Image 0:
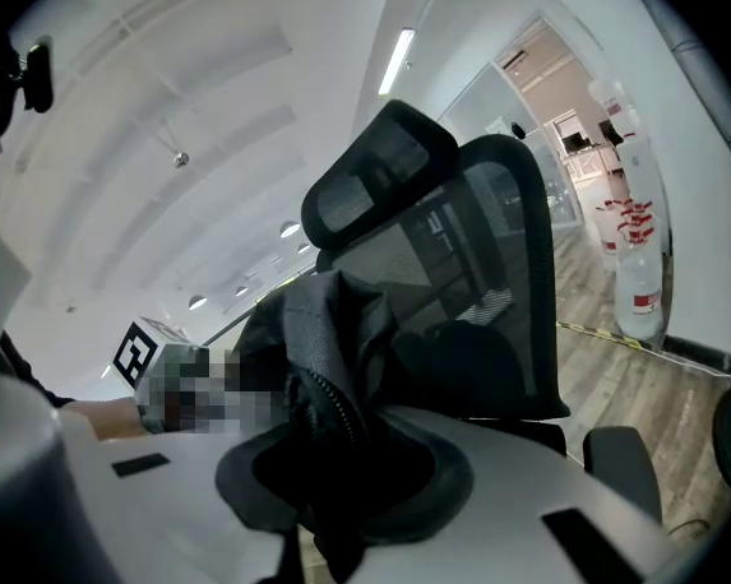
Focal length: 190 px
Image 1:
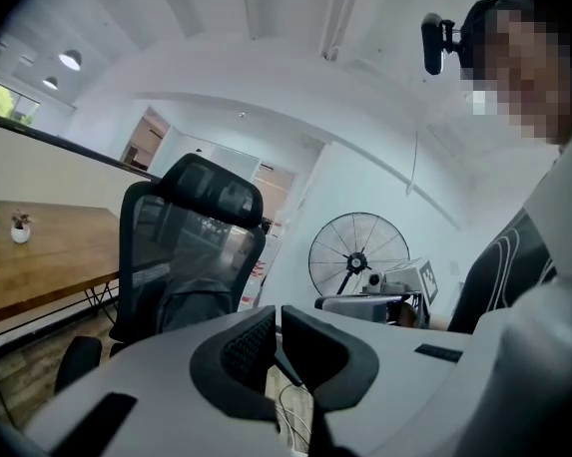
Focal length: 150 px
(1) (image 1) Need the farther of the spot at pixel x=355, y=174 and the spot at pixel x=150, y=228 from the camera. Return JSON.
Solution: {"answer": "spot at pixel x=355, y=174"}
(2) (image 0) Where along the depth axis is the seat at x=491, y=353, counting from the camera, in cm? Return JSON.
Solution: {"answer_cm": 32.3}
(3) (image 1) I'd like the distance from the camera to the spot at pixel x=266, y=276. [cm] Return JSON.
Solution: {"answer_cm": 156.8}
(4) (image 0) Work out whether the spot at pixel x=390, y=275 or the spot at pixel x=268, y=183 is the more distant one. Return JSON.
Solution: {"answer": "spot at pixel x=268, y=183"}
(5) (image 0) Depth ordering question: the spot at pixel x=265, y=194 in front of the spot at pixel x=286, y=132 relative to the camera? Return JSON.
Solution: {"answer": false}
